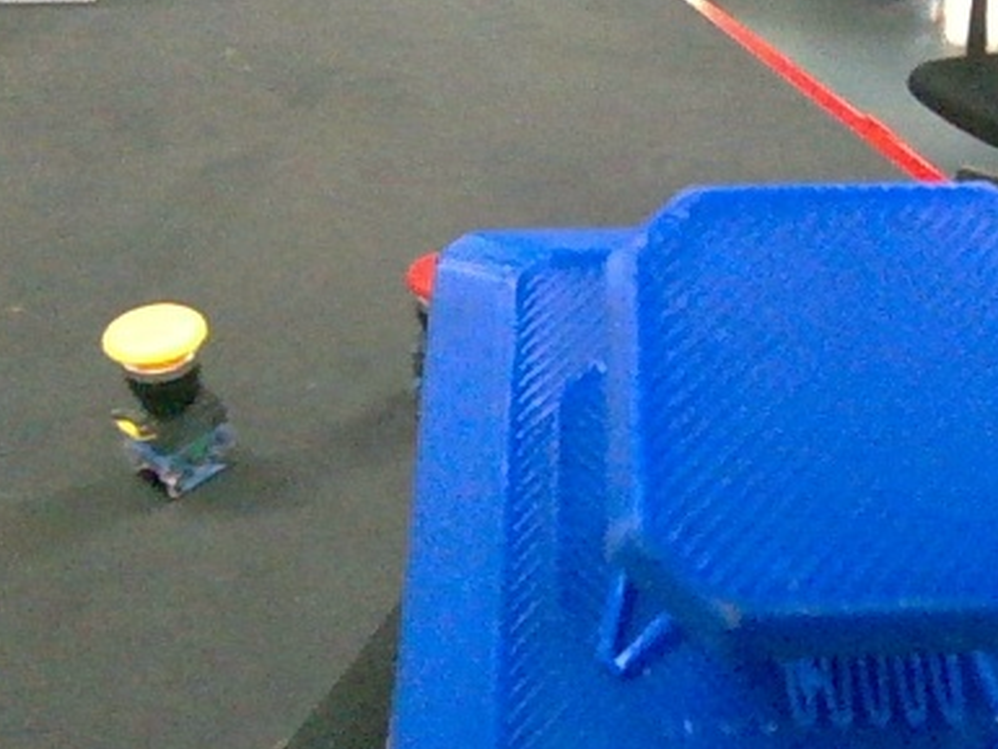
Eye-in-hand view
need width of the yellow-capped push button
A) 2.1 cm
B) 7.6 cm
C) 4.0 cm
C
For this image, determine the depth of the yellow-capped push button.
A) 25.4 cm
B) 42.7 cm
B
